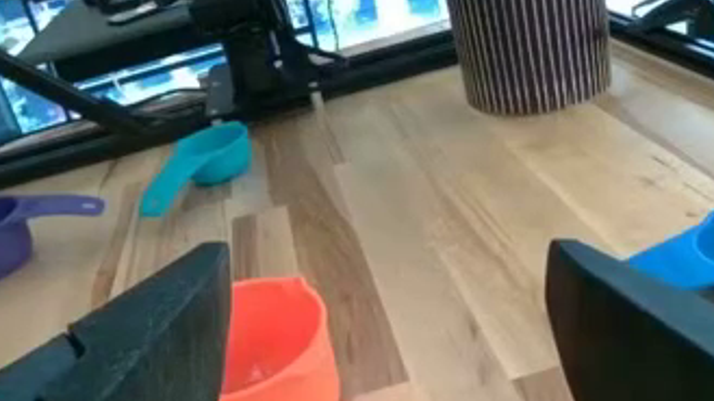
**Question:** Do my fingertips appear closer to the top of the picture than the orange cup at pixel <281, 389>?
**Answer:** Yes.

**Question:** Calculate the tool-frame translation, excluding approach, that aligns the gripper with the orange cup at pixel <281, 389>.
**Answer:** Left by 31 mm and down by 137 mm.

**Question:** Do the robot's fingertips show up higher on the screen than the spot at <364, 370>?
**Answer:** Yes.

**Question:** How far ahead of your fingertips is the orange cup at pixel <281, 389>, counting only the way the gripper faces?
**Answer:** 140 mm.

